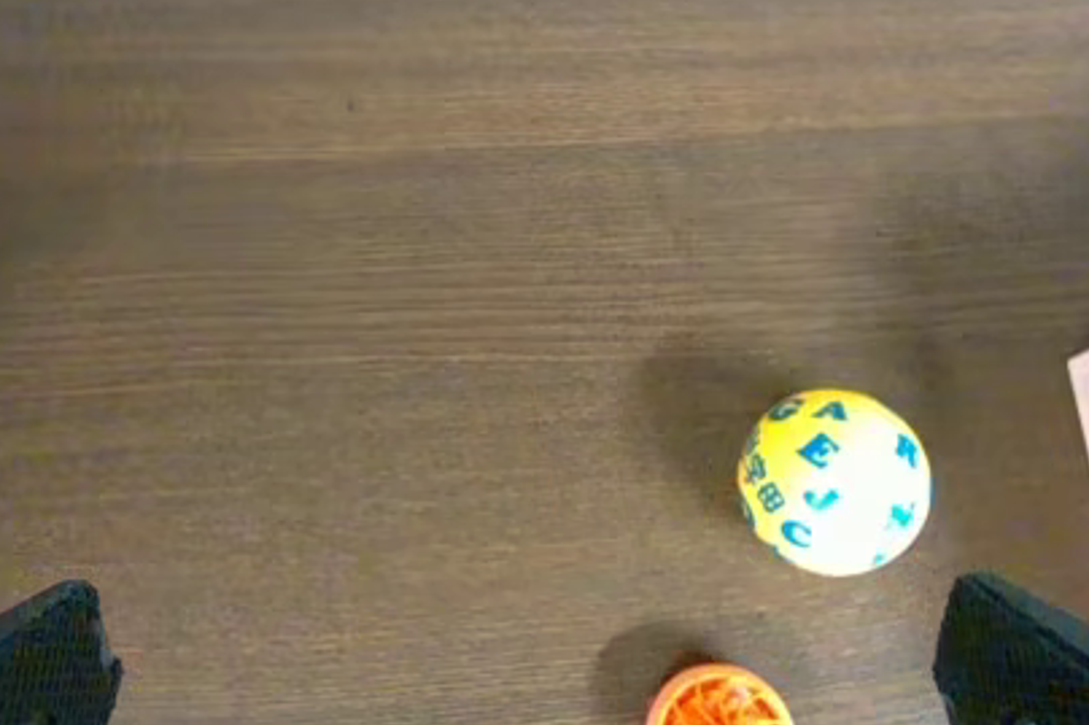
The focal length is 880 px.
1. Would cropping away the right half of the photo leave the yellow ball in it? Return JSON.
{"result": "no"}
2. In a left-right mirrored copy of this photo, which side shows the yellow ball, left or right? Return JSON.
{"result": "left"}
